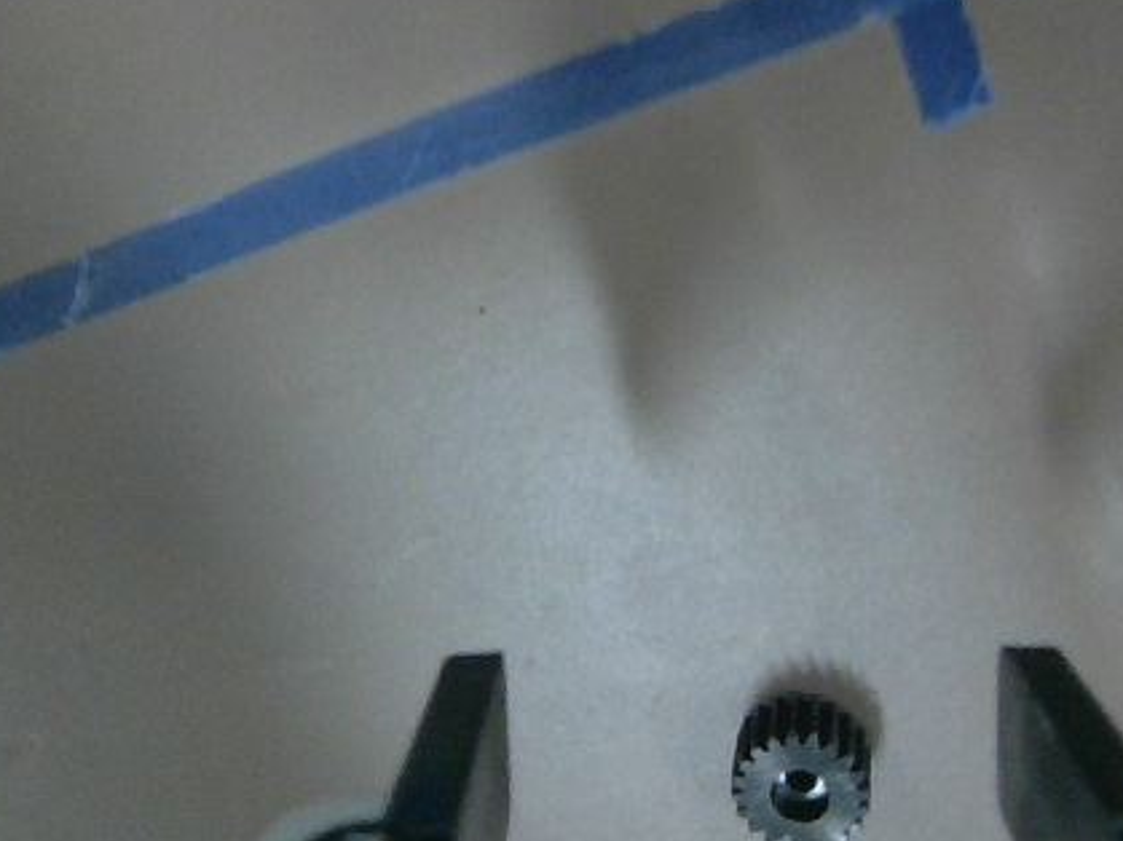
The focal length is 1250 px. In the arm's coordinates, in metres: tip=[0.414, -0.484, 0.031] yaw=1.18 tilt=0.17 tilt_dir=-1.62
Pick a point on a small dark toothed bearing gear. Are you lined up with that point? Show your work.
Small dark toothed bearing gear: at (802, 756)
Going straight down, the gripper lands at: (769, 589)
Offset right in the image ≈ 0.005 m
Offset up in the image ≈ -0.024 m
Image right, in the arm's axes = (cos(yaw), sin(yaw)) = (cos(1.18), sin(1.18)) = (0.381, 0.925)
Image up, in the arm's axes = (-sin(yaw), cos(yaw)) = (-0.925, 0.381)
Move = offset right × image right + offset up × image up = 0.005 × (0.381, 0.925) + (-0.024) × (-0.925, 0.381) = (0.024, -0.005) m
New position = tip + move = (0.414, -0.484) + (0.024, -0.005) = (0.438, -0.489) m
Distance to move = √(0.024² + (-0.005)²) = 0.025 m
Lined up (within 0.02 m)? 0.025 ≥ 0.02, so no
